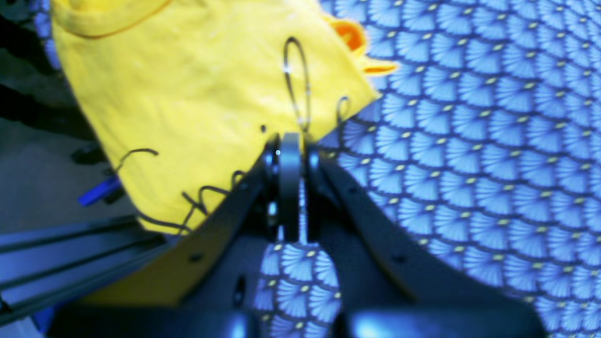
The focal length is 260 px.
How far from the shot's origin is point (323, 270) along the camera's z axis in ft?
0.679

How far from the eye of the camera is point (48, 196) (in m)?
1.015

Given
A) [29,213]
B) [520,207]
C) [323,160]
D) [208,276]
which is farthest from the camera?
[29,213]

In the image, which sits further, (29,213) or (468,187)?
(29,213)

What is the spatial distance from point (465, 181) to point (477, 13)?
0.457 feet

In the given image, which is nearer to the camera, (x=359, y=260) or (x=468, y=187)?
(x=359, y=260)

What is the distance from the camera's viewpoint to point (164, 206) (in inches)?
8.35

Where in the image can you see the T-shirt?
[198, 92]

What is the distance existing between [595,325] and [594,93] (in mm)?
180

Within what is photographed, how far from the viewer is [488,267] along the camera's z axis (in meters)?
0.200

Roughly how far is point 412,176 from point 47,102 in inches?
52.18

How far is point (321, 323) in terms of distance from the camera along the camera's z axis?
0.205 m

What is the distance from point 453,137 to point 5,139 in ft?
5.125

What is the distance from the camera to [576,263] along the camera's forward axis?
196 mm

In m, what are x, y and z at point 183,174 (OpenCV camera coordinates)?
(-0.094, 0.005, 0.210)

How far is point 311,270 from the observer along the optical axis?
8.17 inches

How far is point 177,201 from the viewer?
8.31 inches

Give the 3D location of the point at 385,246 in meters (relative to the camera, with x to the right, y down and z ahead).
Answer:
(0.020, 0.018, 0.061)
